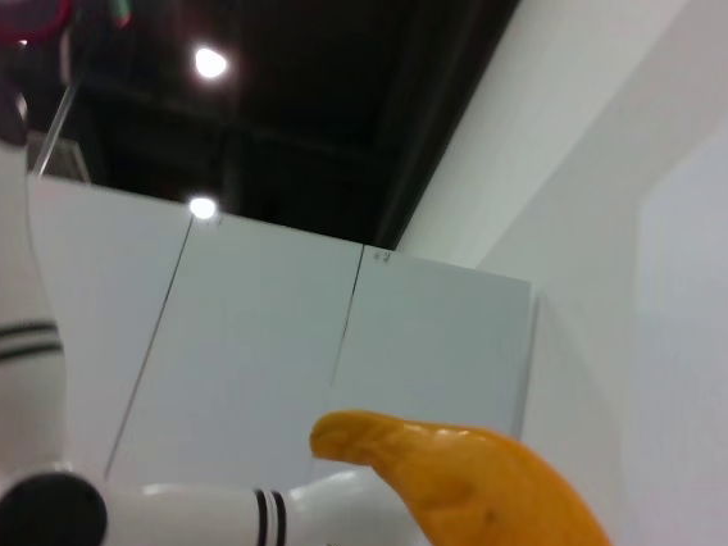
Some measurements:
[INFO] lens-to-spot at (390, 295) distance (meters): 1.50
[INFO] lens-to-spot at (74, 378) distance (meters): 1.37
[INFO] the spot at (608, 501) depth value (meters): 1.02
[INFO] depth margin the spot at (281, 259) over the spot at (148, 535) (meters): 1.06
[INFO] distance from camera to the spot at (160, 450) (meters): 1.33
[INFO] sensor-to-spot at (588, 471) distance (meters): 1.10
